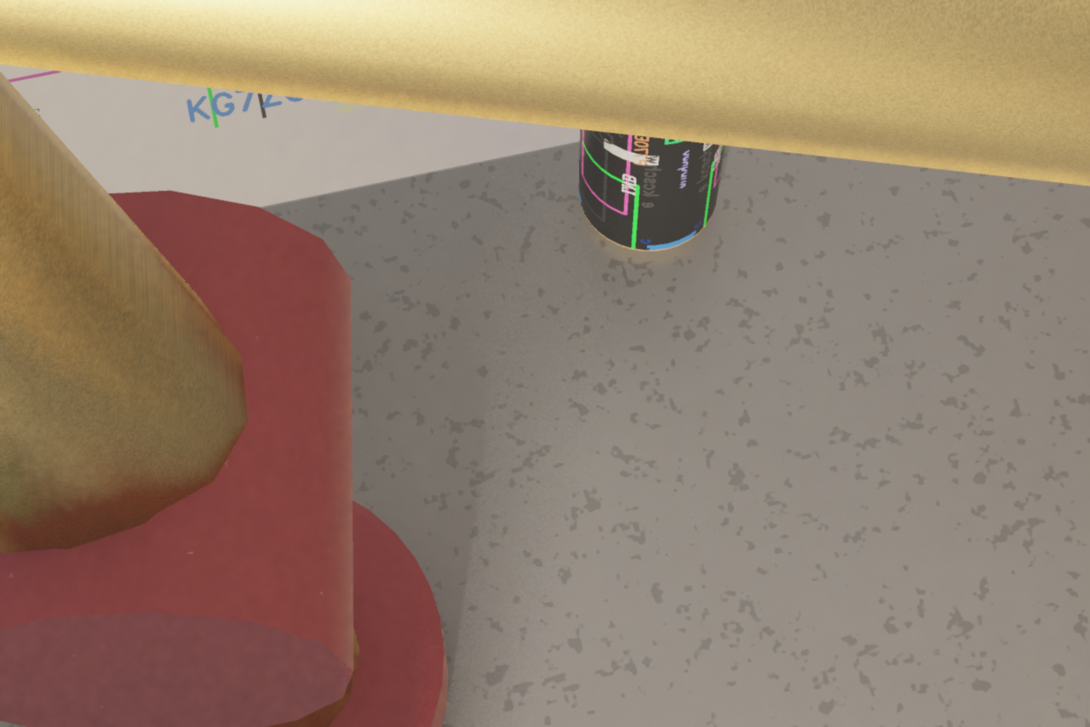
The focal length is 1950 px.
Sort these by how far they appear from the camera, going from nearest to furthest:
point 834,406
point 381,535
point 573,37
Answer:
point 573,37
point 381,535
point 834,406

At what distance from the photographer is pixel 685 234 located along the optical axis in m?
0.73

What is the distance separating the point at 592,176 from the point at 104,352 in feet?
1.10

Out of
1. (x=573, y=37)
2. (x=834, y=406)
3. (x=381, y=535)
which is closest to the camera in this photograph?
(x=573, y=37)

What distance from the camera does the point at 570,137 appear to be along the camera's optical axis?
64.25 inches

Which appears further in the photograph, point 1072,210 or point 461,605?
point 1072,210

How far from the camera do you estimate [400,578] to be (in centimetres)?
64.3

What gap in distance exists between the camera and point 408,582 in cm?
64.2

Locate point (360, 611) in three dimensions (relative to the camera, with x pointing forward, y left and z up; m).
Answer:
(0.638, 0.060, -0.081)

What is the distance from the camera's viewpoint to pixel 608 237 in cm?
73.4

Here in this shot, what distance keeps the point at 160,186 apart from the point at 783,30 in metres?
1.38

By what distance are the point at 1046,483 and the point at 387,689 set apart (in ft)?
0.81

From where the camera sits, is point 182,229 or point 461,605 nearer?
point 182,229

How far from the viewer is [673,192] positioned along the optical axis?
0.70 metres

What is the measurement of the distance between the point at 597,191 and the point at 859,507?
0.15 m

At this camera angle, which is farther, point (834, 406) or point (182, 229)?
point (834, 406)

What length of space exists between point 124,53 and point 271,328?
0.20 m

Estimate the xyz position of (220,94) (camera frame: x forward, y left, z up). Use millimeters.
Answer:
(1653, 275, 228)

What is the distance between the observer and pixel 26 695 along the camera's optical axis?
479mm

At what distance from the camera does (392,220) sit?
74.5 cm

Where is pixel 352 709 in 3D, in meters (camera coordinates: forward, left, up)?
(0.623, 0.062, -0.111)

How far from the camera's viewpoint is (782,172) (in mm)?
754

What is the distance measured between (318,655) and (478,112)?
0.667 feet
